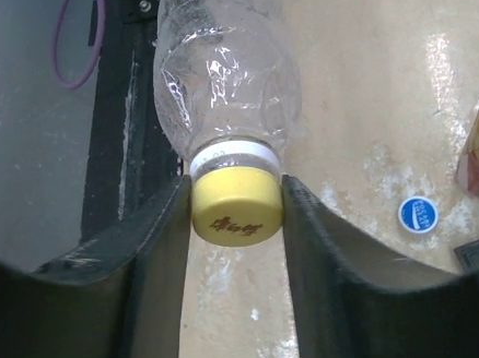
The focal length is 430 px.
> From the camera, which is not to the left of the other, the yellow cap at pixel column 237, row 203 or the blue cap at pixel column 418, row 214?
The blue cap.
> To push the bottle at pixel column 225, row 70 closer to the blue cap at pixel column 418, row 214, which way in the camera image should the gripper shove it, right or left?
Right.
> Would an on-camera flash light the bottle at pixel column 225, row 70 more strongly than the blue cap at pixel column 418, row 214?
Yes.
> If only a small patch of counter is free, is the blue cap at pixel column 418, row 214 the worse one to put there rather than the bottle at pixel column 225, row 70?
No.
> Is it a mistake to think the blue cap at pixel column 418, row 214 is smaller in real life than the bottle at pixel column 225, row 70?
No.
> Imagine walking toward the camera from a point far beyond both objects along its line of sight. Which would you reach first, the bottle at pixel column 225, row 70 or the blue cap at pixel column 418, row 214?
The blue cap.
